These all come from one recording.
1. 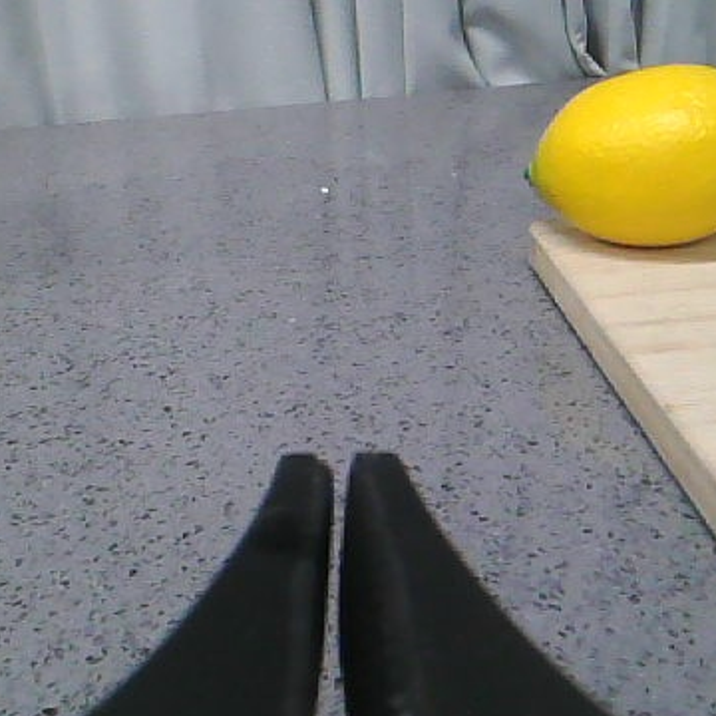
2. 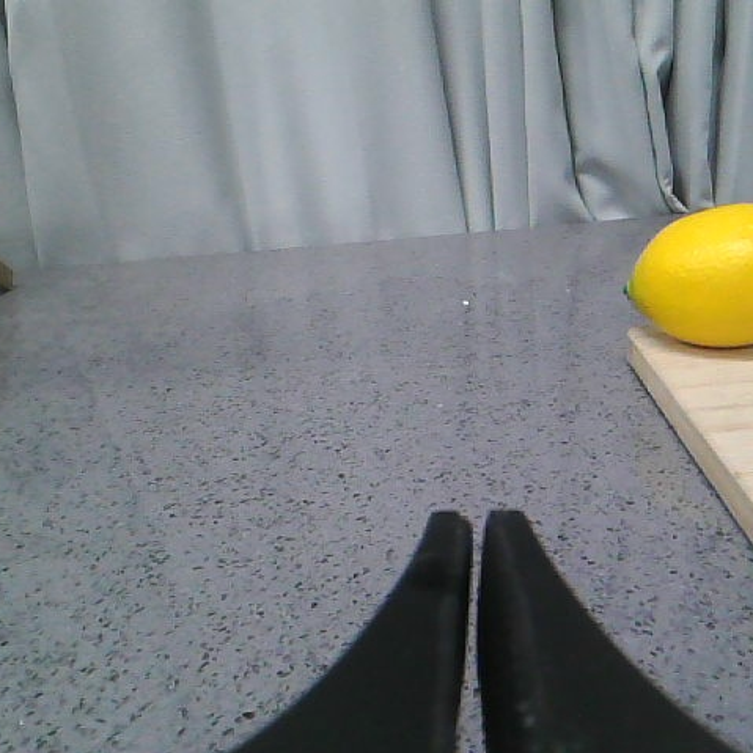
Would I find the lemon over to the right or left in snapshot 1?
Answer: Right
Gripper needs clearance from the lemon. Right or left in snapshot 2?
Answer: Left
